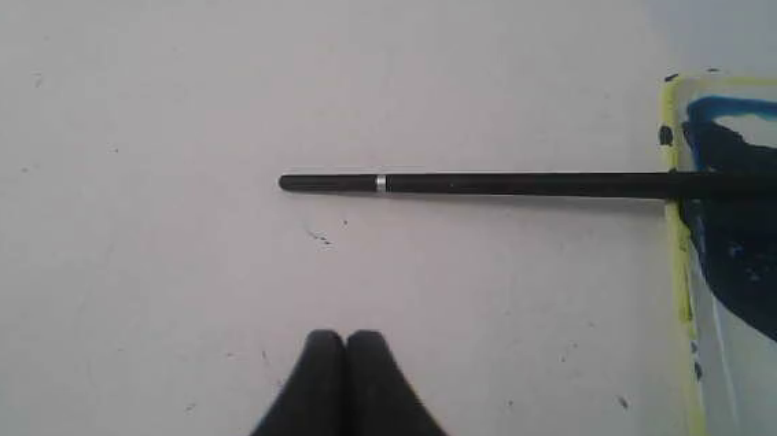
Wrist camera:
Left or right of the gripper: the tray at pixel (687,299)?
right
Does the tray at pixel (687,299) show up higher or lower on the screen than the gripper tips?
higher
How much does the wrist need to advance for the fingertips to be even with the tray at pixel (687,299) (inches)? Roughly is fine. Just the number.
5
